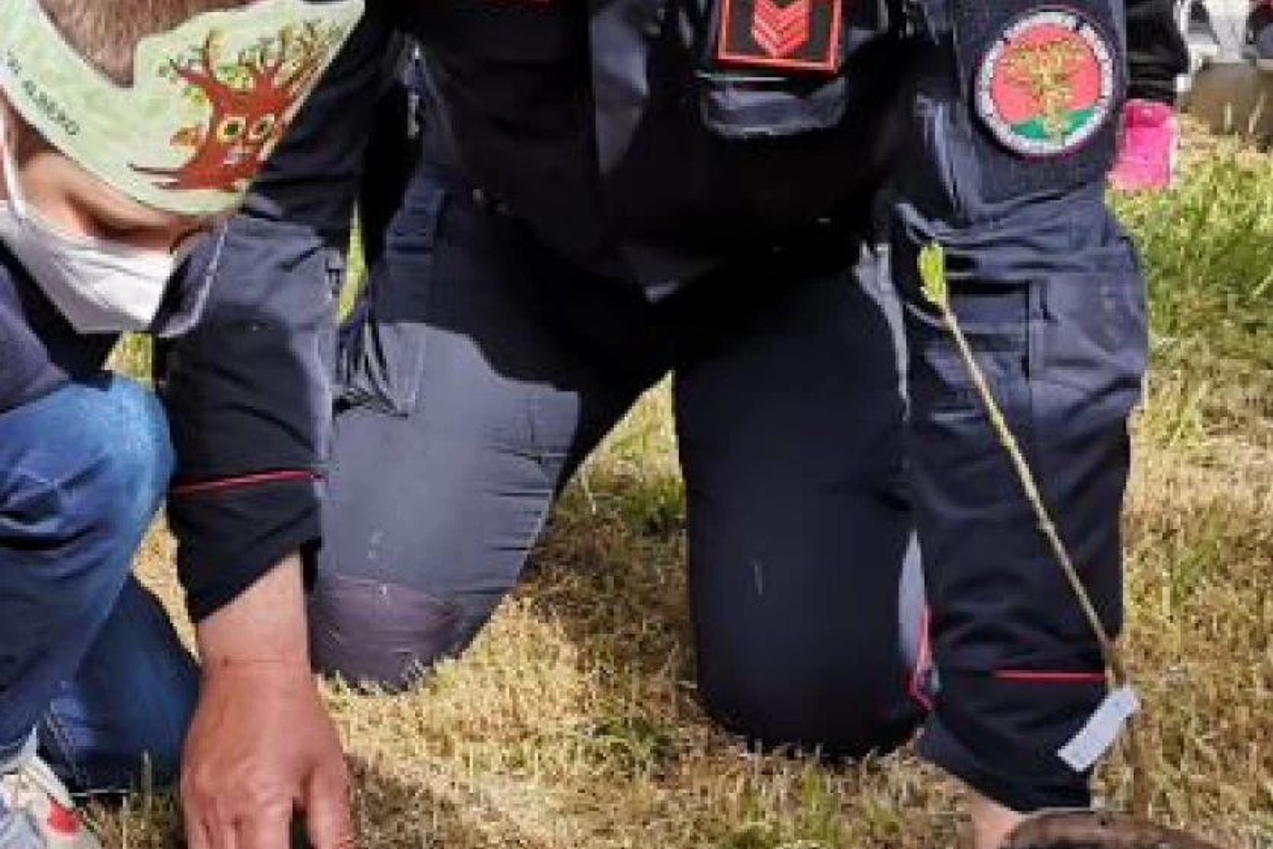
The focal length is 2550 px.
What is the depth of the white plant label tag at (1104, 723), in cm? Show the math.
Endpoints: (1134, 688), (1069, 768)
True span ≈ 8.7 cm
Span in the image = √((1134 − 1069)² + (768 − 688)²) = 103 px
Depth = focal length × true span / span in the image = 2550 × 8.7 / 103 = 215.4 cm
